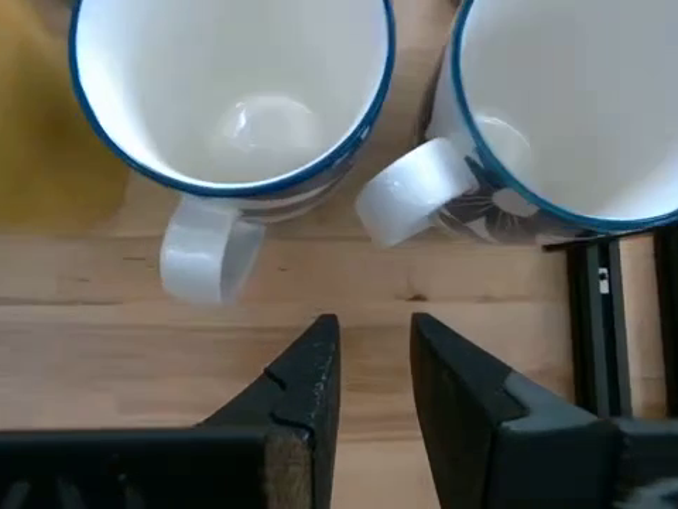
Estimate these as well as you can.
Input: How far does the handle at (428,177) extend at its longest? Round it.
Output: 3 cm.
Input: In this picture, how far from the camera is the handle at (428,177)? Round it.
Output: 12 cm.
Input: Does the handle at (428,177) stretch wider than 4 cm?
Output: No.
